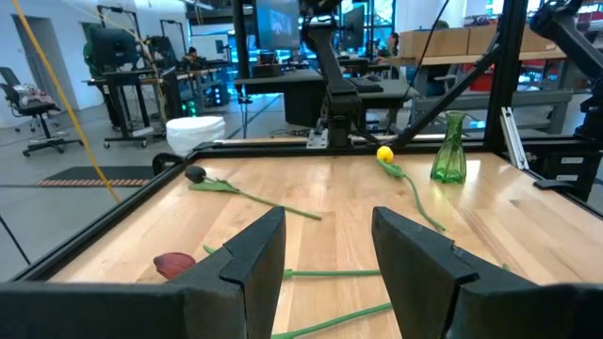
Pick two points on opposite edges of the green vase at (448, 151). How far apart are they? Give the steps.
True size ≈ 13.3 cm
Edges: (448, 112), (448, 183)
Apparent size = 183 - 112 = 71 px
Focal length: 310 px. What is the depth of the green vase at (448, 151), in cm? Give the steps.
Distance from the camera = focal length × true size / apparent size = 310 × 13.3 / 71 = 58.1 cm
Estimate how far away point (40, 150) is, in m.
4.50
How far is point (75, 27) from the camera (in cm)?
537.8
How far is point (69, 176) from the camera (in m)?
3.42
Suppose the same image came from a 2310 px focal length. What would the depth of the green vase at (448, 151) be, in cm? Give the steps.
Distance from the camera = focal length × true size / apparent size = 2310 × 13.3 / 71 = 432.7 cm
